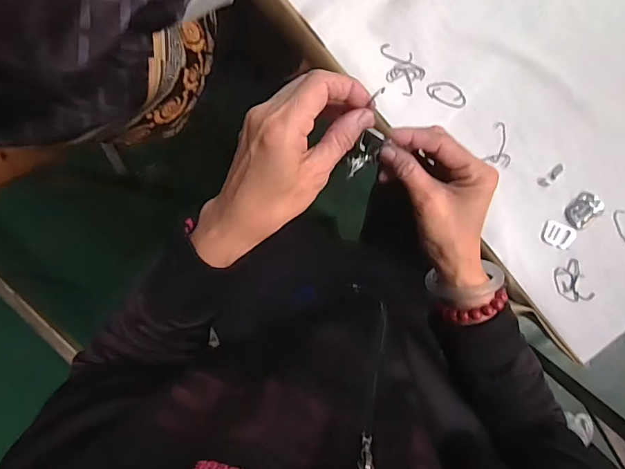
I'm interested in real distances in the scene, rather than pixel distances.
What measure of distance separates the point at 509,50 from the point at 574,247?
0.229 metres

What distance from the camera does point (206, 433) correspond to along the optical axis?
0.239 meters

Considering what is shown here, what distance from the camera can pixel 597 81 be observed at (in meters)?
0.440

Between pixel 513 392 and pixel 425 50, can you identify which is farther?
pixel 425 50

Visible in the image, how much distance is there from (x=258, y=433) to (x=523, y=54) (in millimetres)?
440

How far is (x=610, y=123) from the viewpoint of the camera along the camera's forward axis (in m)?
0.446

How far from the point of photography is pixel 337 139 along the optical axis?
0.266 metres

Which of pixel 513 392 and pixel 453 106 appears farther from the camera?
pixel 453 106

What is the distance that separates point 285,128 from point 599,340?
465mm

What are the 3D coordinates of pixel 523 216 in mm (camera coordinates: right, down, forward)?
(236, -21, 460)

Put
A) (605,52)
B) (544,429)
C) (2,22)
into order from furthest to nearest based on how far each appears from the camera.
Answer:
(605,52) → (544,429) → (2,22)

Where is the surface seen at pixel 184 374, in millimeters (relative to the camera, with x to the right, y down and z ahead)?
(-83, 91, 280)

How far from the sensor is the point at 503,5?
1.404 feet

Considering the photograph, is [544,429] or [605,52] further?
[605,52]

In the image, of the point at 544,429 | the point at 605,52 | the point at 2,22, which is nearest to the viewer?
the point at 2,22

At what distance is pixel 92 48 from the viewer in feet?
0.896

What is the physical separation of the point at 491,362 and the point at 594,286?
21.0 cm

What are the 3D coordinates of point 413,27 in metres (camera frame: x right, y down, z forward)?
(0.105, -0.215, 0.433)

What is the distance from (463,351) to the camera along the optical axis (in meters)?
0.366

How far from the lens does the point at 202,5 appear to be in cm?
33.2

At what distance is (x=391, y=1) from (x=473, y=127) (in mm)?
156

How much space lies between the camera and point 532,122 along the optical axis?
44.4 centimetres
